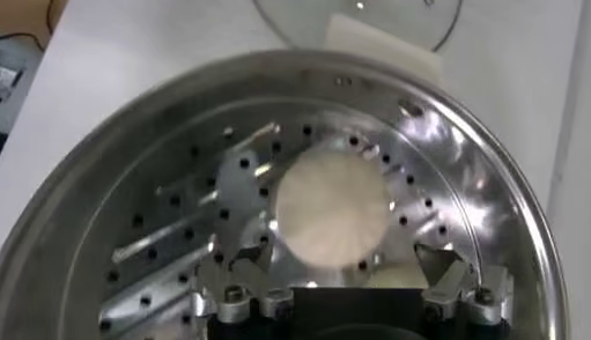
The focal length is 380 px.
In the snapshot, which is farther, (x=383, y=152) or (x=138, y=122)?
(x=383, y=152)

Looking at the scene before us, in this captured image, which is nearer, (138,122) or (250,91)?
(138,122)

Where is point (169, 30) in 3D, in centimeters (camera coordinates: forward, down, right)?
(40.3, -14.5, -13.0)

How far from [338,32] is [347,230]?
11.9 cm

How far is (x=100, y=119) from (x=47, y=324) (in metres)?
0.230

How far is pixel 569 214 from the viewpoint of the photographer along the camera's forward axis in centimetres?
43.1

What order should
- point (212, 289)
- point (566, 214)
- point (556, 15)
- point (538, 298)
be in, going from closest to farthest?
1. point (212, 289)
2. point (538, 298)
3. point (566, 214)
4. point (556, 15)

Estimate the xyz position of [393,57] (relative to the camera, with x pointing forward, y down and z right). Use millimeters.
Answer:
(224, -68, 60)

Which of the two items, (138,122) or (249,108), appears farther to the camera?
(249,108)

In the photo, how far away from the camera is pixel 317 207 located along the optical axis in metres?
0.232

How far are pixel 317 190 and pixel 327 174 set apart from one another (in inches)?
0.46

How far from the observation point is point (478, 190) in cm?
23.8

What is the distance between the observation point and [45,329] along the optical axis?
0.205 metres

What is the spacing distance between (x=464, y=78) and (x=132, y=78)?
0.378 metres

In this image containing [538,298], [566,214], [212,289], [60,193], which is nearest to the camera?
[212,289]

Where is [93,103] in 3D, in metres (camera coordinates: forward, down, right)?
(0.386, -0.065, -0.197)

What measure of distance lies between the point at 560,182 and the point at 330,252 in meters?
0.391

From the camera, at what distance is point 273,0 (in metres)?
0.420

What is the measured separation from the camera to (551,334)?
20.3 centimetres

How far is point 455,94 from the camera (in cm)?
44.6

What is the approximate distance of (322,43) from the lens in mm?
424

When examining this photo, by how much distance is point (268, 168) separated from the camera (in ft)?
0.852

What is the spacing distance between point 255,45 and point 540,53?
1.231 ft
